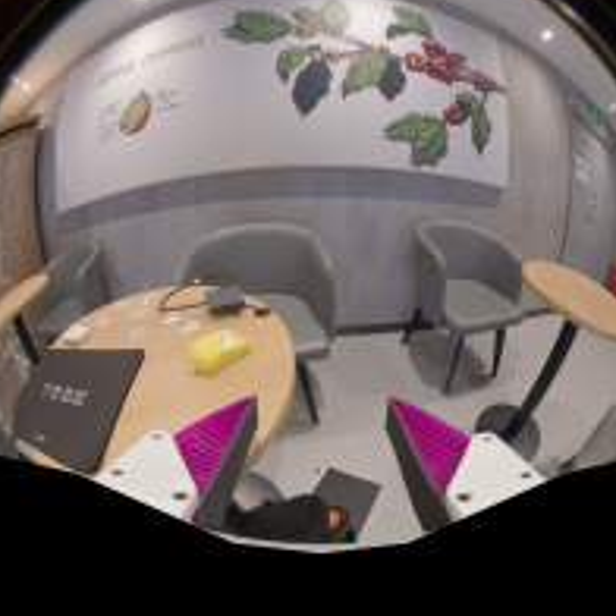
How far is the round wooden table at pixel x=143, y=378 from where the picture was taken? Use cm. Approx. 35.0 centimeters
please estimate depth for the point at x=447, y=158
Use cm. Approx. 121.1 centimeters
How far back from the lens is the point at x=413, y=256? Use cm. Approx. 155.7 centimeters
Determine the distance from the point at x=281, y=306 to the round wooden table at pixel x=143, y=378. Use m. Approx. 0.864 meters
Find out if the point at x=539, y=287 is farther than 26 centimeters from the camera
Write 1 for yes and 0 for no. 1
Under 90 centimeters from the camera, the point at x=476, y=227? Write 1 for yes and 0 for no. 0
